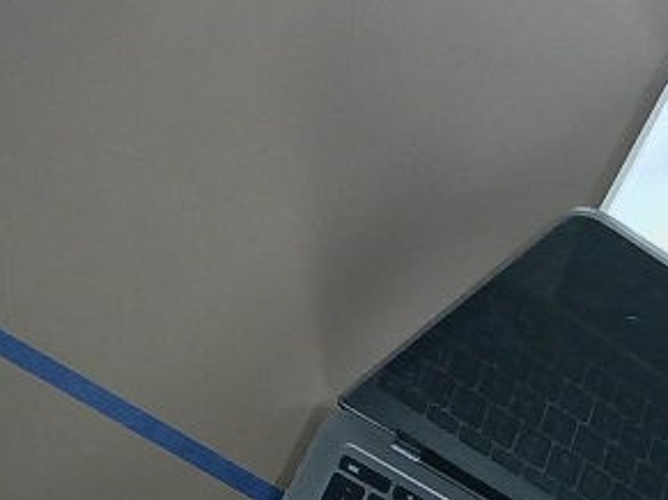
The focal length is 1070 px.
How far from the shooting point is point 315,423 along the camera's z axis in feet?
1.62

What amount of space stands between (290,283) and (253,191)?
4.9cm

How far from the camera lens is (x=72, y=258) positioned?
0.49 metres

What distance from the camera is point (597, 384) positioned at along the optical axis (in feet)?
1.28

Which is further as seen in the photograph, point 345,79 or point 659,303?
point 345,79

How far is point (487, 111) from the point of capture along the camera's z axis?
22.72 inches

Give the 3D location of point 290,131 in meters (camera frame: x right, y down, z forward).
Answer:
(-0.022, -0.058, 0.539)

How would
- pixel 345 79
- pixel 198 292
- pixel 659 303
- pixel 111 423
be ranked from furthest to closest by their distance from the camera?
pixel 345 79, pixel 198 292, pixel 111 423, pixel 659 303

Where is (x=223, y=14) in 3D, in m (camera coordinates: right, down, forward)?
(-0.055, -0.117, 0.549)

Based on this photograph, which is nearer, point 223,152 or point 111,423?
point 111,423

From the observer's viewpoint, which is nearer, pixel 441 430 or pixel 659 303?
pixel 659 303

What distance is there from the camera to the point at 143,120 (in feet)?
1.70

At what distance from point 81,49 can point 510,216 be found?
0.752 ft

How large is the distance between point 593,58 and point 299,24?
17.1 cm

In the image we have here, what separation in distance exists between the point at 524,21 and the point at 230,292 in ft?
0.77

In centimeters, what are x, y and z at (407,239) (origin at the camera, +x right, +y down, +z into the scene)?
(3.7, -0.5, 53.9)

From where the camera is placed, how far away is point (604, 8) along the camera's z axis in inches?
24.50

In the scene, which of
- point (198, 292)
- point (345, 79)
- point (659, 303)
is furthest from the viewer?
point (345, 79)

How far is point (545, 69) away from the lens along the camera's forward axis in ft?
1.96

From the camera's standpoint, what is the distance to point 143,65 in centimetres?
52.7

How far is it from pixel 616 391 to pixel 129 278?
22.6 centimetres

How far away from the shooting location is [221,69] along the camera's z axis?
0.54m

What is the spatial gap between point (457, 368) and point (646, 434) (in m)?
0.08
